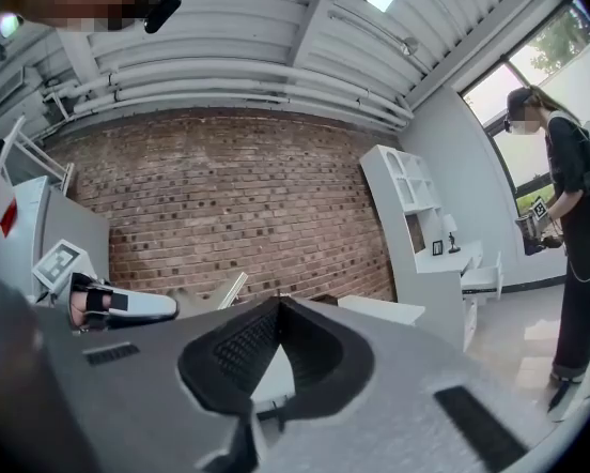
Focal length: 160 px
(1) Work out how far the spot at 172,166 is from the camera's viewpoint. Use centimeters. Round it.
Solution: 90
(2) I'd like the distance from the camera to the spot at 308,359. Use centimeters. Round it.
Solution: 8
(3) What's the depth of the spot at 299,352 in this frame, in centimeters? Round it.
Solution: 9
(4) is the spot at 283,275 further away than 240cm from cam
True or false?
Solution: False.
